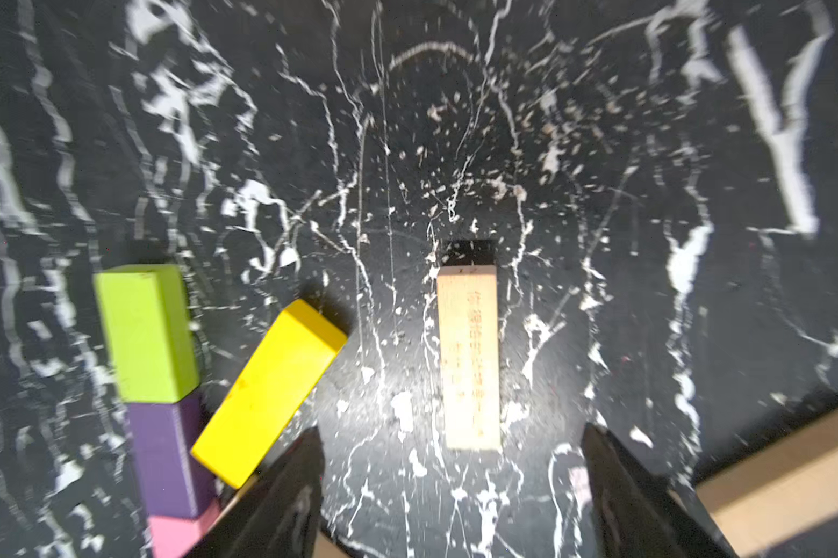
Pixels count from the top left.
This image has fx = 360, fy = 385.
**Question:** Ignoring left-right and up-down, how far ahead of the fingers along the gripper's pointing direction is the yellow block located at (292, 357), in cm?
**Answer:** 5.4 centimetres.

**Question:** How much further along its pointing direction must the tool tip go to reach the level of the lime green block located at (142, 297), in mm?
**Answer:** 66 millimetres.

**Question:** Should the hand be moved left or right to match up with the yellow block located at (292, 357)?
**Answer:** Left.

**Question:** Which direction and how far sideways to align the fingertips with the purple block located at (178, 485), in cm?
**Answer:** Left: 13.6 centimetres.

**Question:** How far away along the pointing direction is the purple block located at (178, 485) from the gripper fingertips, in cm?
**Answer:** 4.2 centimetres.

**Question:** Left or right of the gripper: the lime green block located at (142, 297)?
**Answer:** Left.

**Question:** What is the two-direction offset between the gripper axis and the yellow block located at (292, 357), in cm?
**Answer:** Left: 7.2 centimetres, then down: 2.3 centimetres.

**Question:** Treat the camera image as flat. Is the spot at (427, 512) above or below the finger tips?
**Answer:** Below.

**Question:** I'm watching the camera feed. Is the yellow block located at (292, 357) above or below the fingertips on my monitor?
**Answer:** Above.

